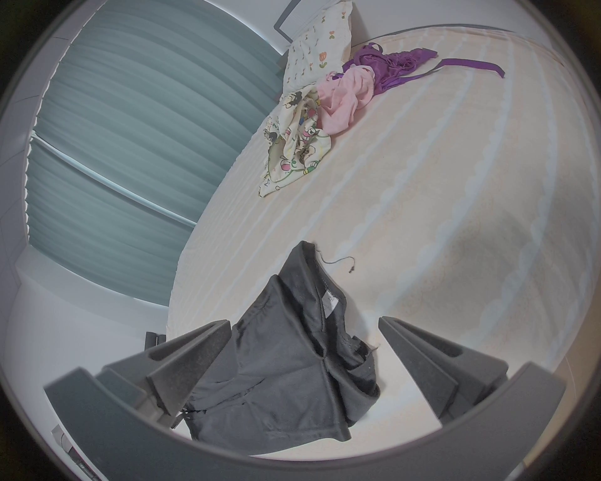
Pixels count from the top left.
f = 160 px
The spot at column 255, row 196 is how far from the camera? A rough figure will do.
Close to 45 cm.
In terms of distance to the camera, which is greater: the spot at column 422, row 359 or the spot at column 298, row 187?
The spot at column 298, row 187 is further away.
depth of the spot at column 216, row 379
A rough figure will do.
25 cm or so.
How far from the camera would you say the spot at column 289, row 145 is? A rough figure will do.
About 29 cm from the camera.
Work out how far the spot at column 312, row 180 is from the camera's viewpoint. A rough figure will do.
Maybe 29 cm.
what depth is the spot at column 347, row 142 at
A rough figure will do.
It's about 26 cm away.
